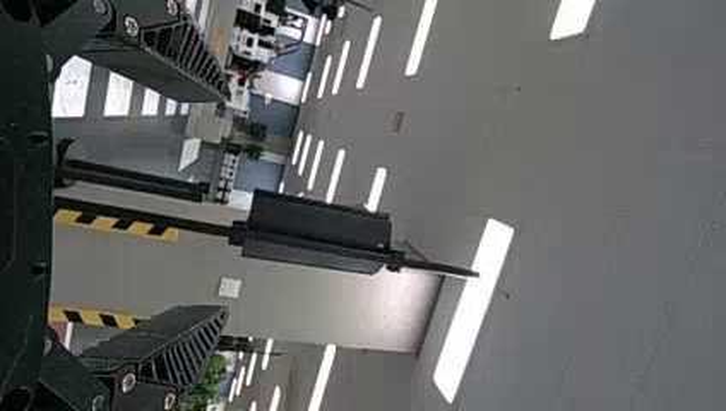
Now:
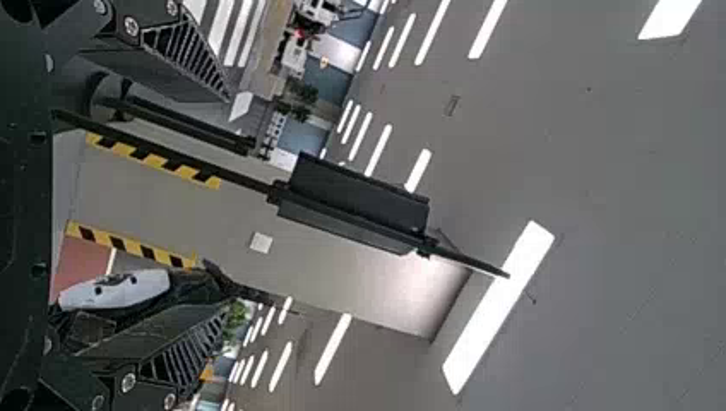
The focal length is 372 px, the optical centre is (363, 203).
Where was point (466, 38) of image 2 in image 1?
[401, 57]
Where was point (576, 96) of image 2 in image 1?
[507, 97]
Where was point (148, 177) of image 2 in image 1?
[97, 240]
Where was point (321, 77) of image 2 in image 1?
[267, 113]
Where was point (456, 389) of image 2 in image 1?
[450, 397]
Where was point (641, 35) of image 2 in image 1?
[552, 35]
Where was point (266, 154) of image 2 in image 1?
[223, 198]
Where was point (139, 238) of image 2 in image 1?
[97, 307]
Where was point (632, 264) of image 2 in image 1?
[586, 242]
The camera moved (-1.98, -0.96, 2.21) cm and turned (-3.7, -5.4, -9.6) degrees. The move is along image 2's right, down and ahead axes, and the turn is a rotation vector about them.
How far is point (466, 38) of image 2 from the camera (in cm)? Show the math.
Same point in image 1: (401, 57)
Lens distortion: small
Corrected for the turn = (401, 57) rotated by (3.7, 5.4, 9.6) degrees = (465, 38)
Shift in x = 465 - 466 = -1 px, too small to triangulate
Estimated depth ≈ 451.9 cm
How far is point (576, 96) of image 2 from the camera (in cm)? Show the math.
Same point in image 1: (507, 97)
Lens distortion: small
Corrected for the turn = (507, 97) rotated by (3.7, 5.4, 9.6) degrees = (571, 96)
Shift in x = 571 - 576 = -5 px, too small to triangulate
Estimated depth ≈ 236.9 cm
